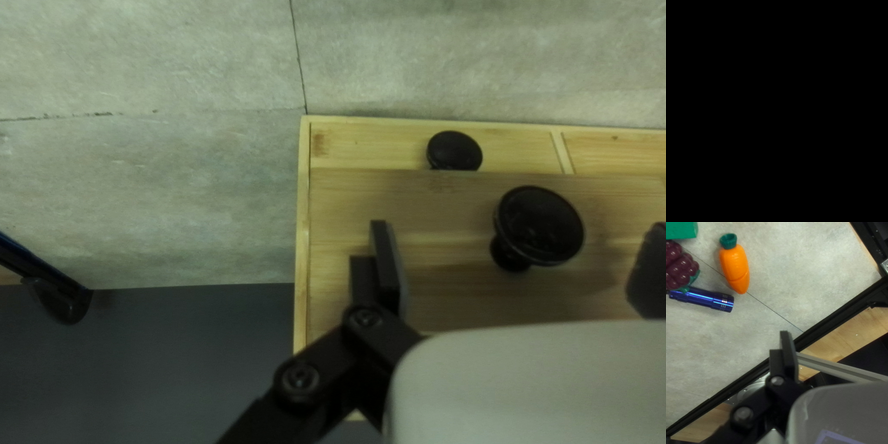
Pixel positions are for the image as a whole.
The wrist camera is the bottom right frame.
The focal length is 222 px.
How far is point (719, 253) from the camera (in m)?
0.268
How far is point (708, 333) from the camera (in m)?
0.391
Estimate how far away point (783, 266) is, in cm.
31.4
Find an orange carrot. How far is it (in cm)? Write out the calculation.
Pixel: (735, 267)
Edge pixels: (721, 267), (747, 260)
Size in the image = sqrt((747 - 721)^2 + (267 - 260)^2) = 27 px
Real size ≈ 3.4 cm
Depth = focal length * real size / size in the image = 222 * 3.4 / 27 = 28.0 cm
